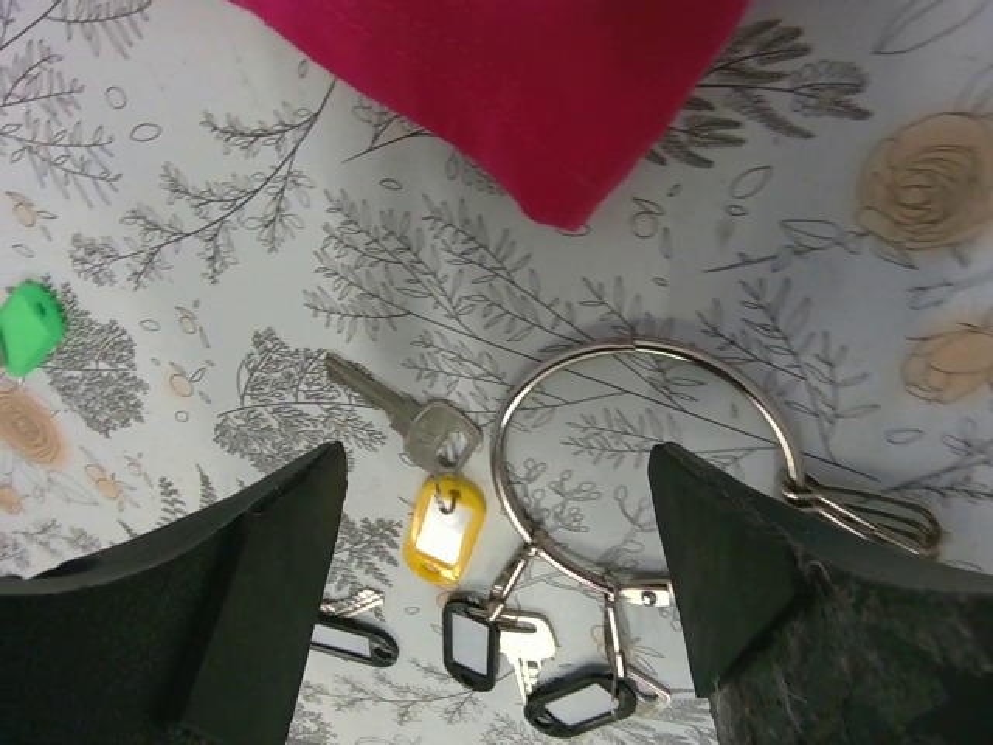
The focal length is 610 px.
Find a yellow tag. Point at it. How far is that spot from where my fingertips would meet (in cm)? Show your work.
Where the fingertips would meet: at (499, 455), depth ≈ 14.9 cm
Yellow tag: at (450, 511), depth ≈ 19.2 cm
Ahead = object depth - fingertip depth = 19.2 - 14.9 = 4.3 cm
Right of the fingertips ≈ -1.5 cm
Down from the fingertips ≈ 2.3 cm
Straight-line distance = √(ahead² + right² + down²) = √(4.3² + (-1.5)² + 2.3²) = 5.1 cm
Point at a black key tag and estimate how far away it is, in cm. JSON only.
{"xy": [574, 705], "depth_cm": 22.1}
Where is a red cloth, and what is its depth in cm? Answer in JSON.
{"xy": [553, 92], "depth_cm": 11.7}
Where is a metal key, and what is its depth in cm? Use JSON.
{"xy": [529, 644], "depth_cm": 21.1}
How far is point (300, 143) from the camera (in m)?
0.154
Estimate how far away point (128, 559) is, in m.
0.078
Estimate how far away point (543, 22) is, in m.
0.110
